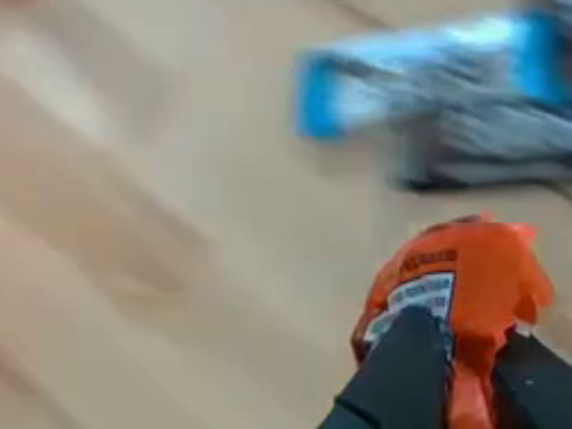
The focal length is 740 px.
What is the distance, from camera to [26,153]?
1.051 ft

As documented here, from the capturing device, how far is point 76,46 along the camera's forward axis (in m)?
0.319

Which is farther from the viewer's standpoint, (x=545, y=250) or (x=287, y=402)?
(x=287, y=402)

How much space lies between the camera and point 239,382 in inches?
10.89

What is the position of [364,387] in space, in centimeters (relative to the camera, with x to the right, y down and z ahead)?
(0.9, 1.9, 7.9)

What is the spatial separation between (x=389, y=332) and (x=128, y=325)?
0.701ft

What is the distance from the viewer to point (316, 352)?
0.268 meters

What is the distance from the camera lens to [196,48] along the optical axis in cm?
30.0

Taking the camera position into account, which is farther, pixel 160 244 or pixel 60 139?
pixel 60 139

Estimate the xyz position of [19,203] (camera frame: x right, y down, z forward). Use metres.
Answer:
(-0.105, -0.004, 0.318)

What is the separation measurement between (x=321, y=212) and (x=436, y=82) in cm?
6.3

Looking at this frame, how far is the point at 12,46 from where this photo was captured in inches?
12.96

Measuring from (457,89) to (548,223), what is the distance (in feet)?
0.183

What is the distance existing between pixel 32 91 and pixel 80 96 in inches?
0.87

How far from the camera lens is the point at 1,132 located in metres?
0.326

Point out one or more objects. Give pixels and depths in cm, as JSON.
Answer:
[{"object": "red-orange wrapped candy", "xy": [455, 305], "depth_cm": 10.0}]

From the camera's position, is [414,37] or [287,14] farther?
[287,14]

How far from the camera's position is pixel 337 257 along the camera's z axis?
270 mm
